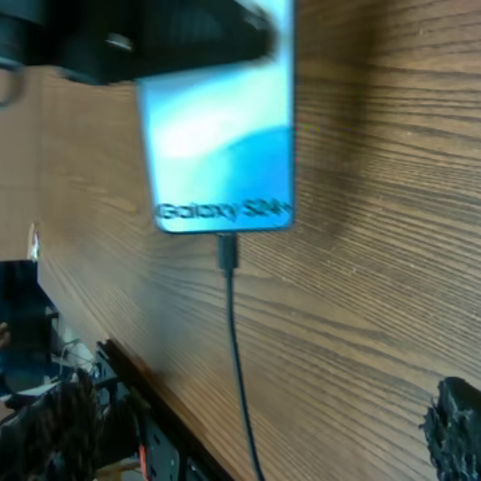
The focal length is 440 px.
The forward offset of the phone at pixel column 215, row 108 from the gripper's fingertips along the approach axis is 147 mm.
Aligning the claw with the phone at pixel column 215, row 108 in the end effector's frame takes 30 mm left and 41 mm up.
